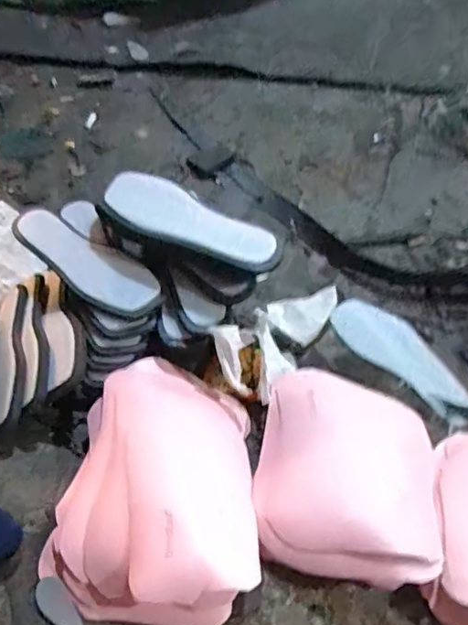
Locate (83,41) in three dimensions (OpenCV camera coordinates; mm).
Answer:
(-325, -539, 1263)

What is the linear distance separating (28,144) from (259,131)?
0.428 meters

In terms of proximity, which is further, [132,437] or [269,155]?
[269,155]

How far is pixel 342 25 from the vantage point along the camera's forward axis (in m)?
1.340

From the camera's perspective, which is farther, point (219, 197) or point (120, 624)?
point (219, 197)

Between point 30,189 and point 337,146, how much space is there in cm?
54.7

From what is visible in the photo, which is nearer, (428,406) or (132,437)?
(132,437)

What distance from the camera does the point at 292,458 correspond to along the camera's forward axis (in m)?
0.628

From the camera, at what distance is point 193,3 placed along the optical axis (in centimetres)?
132.4

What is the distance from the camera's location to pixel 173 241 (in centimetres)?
72.7

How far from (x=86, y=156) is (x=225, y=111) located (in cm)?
26.8

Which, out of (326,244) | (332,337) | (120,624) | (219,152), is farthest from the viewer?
(219,152)

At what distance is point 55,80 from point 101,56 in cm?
11.5

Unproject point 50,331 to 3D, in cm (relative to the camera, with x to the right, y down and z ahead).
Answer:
(-25.2, 3.1, 72.6)

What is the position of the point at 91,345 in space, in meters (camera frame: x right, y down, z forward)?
(-0.188, 0.047, 0.697)

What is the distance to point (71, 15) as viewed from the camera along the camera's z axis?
132.8cm

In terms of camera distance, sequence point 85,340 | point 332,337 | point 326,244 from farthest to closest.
point 326,244
point 332,337
point 85,340

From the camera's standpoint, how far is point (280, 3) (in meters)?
1.395

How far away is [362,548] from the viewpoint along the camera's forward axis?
0.520 m

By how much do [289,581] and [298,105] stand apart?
2.900ft

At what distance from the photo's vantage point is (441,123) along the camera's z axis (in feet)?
3.690

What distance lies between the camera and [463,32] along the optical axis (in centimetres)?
129.7

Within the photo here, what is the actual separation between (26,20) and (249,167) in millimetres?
648
